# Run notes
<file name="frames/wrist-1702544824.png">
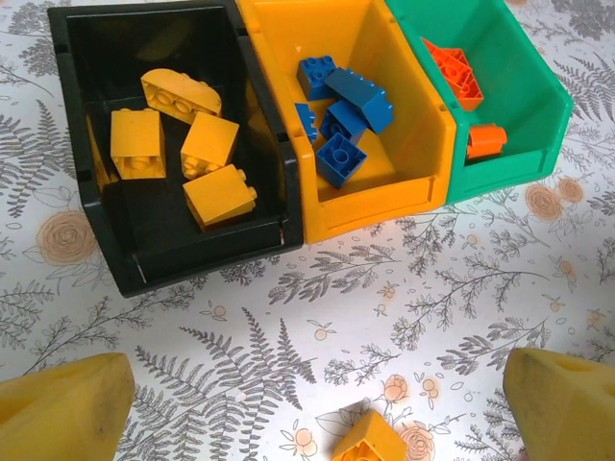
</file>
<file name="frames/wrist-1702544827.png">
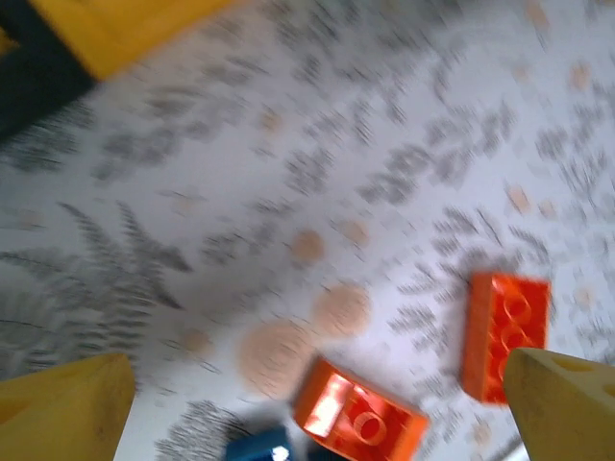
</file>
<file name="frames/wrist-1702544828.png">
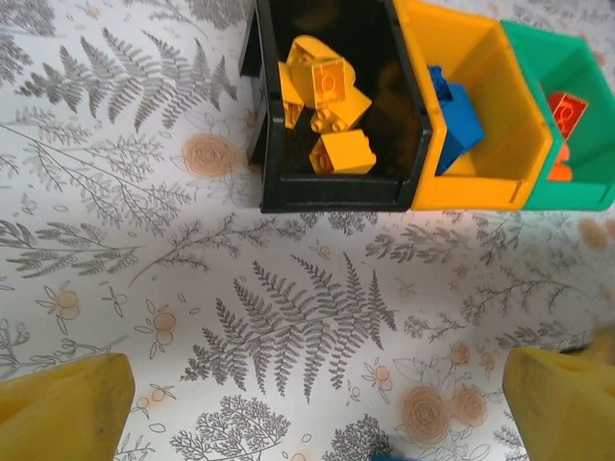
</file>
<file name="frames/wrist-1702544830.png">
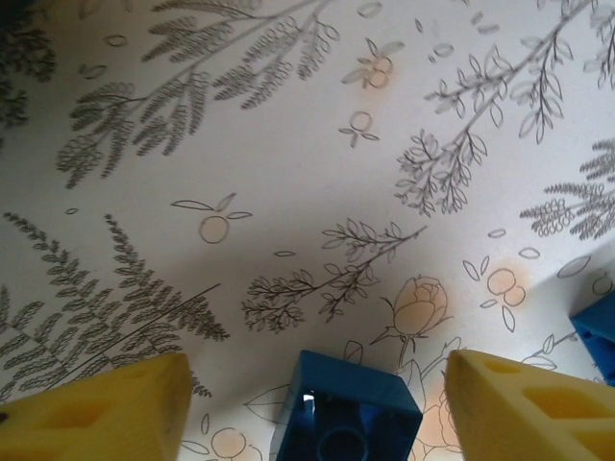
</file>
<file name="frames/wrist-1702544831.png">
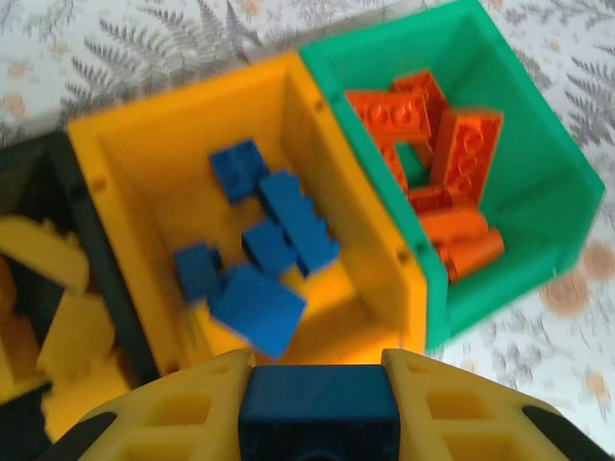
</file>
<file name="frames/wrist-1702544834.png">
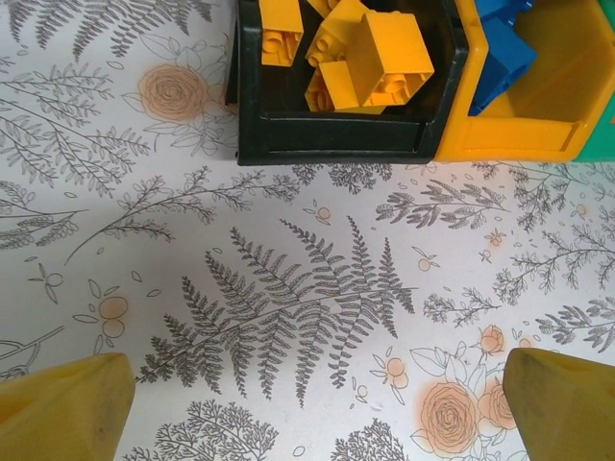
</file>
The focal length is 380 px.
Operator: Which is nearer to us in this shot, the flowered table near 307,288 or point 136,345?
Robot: Point 136,345.
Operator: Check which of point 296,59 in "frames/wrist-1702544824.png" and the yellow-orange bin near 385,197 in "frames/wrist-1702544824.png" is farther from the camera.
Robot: Point 296,59 in "frames/wrist-1702544824.png".
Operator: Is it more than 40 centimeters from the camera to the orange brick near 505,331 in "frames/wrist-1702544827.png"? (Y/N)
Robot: N.
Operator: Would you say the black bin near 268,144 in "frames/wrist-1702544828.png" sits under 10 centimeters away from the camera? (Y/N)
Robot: N.
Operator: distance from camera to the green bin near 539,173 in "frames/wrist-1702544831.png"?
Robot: 22.6 centimeters.
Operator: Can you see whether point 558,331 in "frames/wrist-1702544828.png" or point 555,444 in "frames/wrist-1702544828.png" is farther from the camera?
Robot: Point 558,331 in "frames/wrist-1702544828.png".
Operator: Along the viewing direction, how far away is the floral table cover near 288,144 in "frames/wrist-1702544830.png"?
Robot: 10.7 centimeters.
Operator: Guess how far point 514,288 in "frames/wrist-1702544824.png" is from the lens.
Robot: 31.7 centimeters.
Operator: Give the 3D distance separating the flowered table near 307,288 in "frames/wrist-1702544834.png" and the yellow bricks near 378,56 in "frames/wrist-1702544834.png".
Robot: 13.1 centimeters.
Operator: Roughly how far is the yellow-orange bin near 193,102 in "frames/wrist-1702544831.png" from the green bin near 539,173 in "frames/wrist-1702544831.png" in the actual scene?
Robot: 20.4 centimeters.
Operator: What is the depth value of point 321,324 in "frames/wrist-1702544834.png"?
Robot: 21.1 centimeters.
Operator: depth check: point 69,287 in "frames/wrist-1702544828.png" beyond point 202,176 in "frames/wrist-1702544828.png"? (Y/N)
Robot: N.
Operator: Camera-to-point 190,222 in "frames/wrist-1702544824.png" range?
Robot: 27.7 centimeters.
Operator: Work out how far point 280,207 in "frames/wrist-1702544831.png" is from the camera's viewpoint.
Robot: 22.0 centimeters.
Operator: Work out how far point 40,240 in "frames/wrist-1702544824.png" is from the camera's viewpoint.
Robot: 25.4 centimeters.
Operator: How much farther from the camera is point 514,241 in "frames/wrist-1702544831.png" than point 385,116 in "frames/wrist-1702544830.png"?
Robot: 15.5 centimeters.
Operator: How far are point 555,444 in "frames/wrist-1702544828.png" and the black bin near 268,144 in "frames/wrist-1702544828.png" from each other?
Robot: 20.2 centimeters.
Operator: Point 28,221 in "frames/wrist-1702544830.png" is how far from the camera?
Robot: 10.6 centimeters.
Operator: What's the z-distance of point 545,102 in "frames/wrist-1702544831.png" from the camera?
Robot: 21.3 centimeters.
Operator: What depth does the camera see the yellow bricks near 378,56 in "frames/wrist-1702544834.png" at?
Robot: 19.4 centimeters.
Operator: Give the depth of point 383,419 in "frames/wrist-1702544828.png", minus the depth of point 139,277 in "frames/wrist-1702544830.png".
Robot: 15.0 centimeters.
